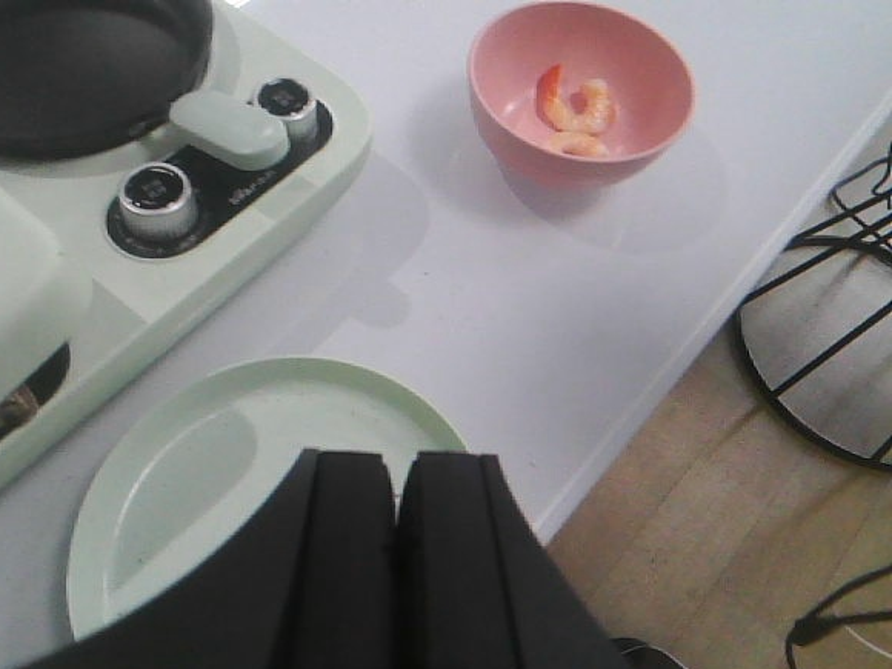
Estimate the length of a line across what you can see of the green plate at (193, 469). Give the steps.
Real size ≈ 16.2 cm
Edges: (73, 539), (405, 388)
Size in the image = √((405 - 73)² + (539 - 388)²) = 365 px
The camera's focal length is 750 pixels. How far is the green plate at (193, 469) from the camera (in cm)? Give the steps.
Depth = focal length × real size / size in the image = 750 × 16.2 / 365 = 33.3 cm
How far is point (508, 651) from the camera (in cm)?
7.3
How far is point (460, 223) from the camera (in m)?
0.459
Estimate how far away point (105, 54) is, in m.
0.423
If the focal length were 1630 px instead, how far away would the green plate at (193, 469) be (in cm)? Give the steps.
Depth = focal length × real size / size in the image = 1630 × 16.2 / 365 = 72.3 cm
